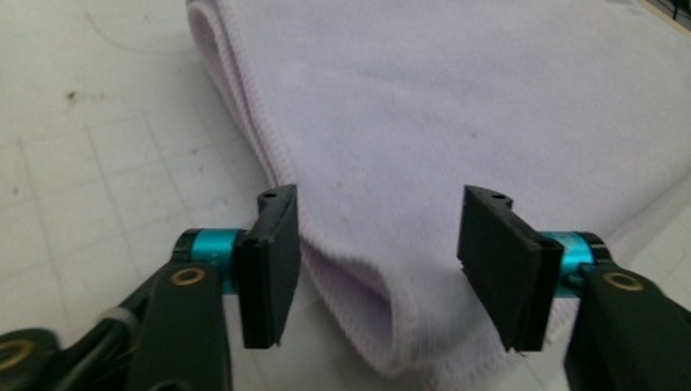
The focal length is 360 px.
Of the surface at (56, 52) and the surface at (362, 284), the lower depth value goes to the surface at (362, 284).
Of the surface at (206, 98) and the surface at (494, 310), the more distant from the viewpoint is the surface at (206, 98).
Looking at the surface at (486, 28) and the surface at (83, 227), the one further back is the surface at (486, 28).
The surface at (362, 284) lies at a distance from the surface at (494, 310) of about 3 cm.
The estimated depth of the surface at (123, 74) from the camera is 15 cm.
